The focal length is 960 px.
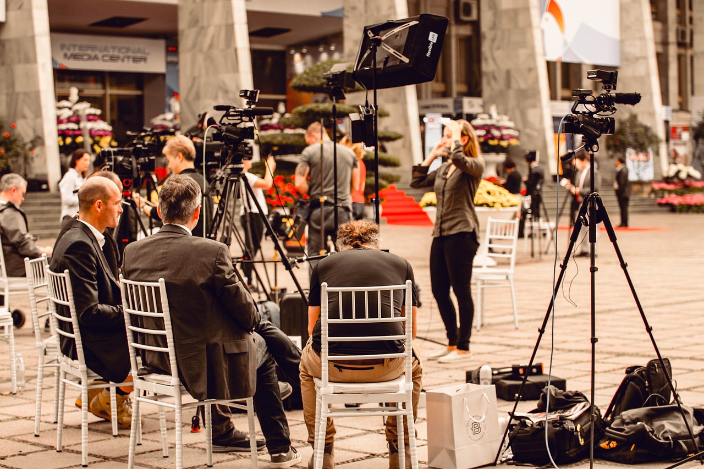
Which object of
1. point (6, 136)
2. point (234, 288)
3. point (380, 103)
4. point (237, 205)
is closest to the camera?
point (234, 288)

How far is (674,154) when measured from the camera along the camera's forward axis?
112ft

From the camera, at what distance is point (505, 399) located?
5668mm

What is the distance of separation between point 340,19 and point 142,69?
20.6 feet

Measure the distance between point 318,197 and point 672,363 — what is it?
374cm

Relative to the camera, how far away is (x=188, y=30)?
867 inches

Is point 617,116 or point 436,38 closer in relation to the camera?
point 436,38

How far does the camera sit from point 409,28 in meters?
5.89

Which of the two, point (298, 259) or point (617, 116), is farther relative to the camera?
point (617, 116)

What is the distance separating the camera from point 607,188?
2934 centimetres

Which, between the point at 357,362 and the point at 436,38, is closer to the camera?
the point at 357,362

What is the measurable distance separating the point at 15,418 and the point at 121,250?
97.9 inches

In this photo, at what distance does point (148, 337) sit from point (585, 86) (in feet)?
110

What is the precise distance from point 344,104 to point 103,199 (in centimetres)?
1769

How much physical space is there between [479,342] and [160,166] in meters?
15.9

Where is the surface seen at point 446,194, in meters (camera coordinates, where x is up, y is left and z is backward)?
(0.29, -0.67, -6.84)

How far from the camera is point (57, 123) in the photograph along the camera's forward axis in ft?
68.6

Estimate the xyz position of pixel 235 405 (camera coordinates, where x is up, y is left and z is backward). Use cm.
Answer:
(-75, 51, -421)

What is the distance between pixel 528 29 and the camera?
27.2m

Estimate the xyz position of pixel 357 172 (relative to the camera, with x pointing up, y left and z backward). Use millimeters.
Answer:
(601, -51, -9328)

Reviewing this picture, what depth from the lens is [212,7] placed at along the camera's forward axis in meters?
21.6

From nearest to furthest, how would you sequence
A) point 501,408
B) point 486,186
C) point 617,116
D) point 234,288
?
point 234,288 → point 501,408 → point 486,186 → point 617,116

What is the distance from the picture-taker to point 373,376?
13.4ft
